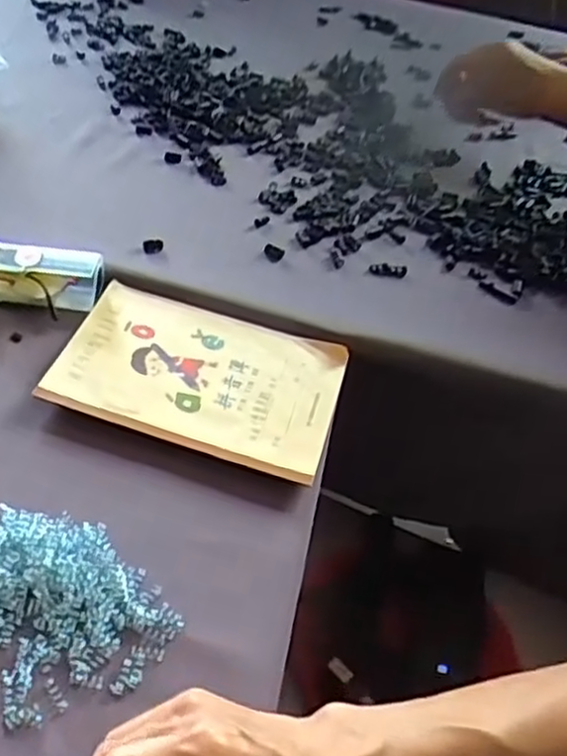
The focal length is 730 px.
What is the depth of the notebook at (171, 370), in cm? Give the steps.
Edges: (70, 337), (333, 420)
True span ~ 21.1 cm
Apparent span = sqrt((333 - 70)**2 + (420 - 337)**2) = 276 px
Distance from the camera = focal length * true span / apparent span = 730 * 21.1 / 276 = 55.8 cm
